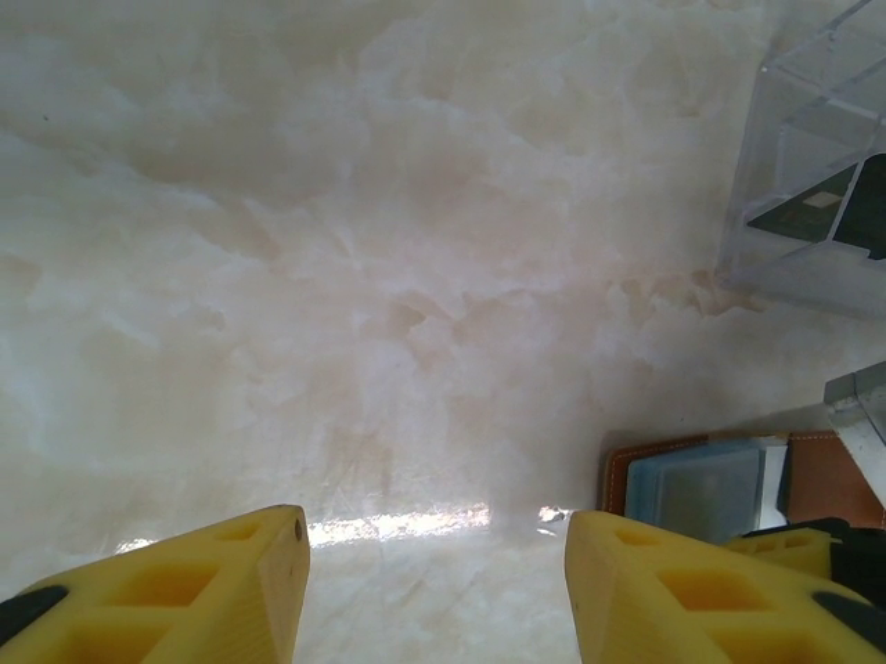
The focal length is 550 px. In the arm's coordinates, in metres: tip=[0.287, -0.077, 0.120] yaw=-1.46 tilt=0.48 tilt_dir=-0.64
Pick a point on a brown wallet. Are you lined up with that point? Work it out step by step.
Brown wallet: pixel (823, 483)
Spot straight below the gripper: (336, 399)
Gap right in the image ≈ 0.229 m
Gap up in the image ≈ -0.054 m
Image right, in the arm's axes = (cos(yaw), sin(yaw)) = (cos(-1.46), sin(-1.46)) = (0.111, -0.994)
Image up, in the arm's axes = (-sin(yaw), cos(yaw)) = (0.994, 0.111)
Move = gap right × image right + gap up × image up = 0.229 × (0.111, -0.994) + (-0.054) × (0.994, 0.111) = (-0.028, -0.234) m
Goal = tip + move = (0.287, -0.077) + (-0.028, -0.234) = (0.259, -0.311) m
Distance to move = √((-0.028)² + (-0.234)²) = 0.236 m
Lined up (within 0.02 m)? 0.236 ≥ 0.02, so no
